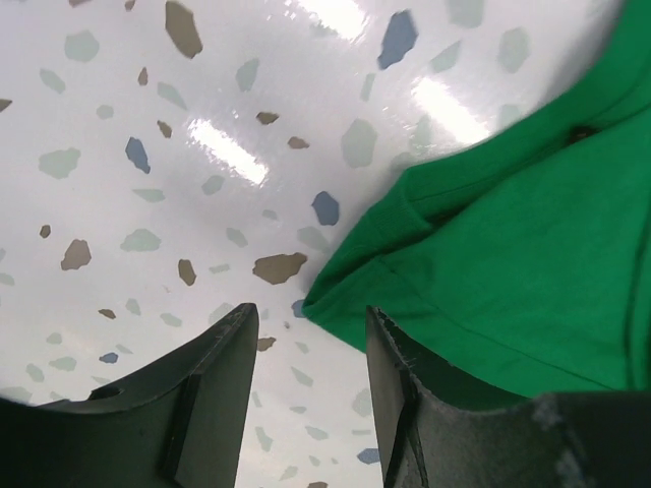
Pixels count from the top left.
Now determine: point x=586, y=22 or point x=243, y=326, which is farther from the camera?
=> point x=586, y=22
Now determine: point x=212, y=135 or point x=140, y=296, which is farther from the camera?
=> point x=140, y=296
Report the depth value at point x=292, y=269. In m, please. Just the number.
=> 0.19
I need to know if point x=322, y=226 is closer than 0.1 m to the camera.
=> no
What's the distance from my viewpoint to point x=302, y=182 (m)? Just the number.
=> 0.17
